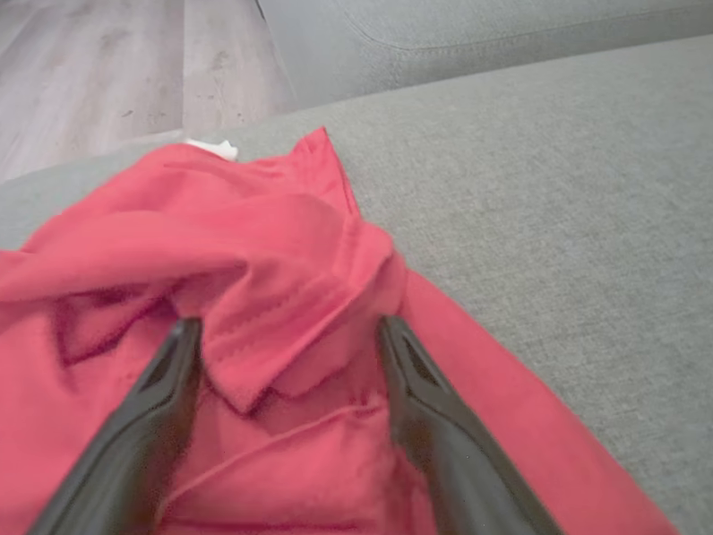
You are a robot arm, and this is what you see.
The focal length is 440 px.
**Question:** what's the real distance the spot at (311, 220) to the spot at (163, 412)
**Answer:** I get 0.069 m.

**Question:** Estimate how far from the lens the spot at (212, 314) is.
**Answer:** Somewhere near 0.086 m.

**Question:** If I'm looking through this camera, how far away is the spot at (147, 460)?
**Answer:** Looks like 0.063 m.

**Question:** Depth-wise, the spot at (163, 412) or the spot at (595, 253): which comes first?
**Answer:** The spot at (163, 412), it seems.

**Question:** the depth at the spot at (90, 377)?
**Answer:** It's 0.094 m away.

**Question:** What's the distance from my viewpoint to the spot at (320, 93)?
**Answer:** About 0.591 m.

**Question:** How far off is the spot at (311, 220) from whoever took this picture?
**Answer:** It's about 0.124 m away.

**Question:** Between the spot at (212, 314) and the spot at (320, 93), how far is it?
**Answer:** Approximately 0.558 m.

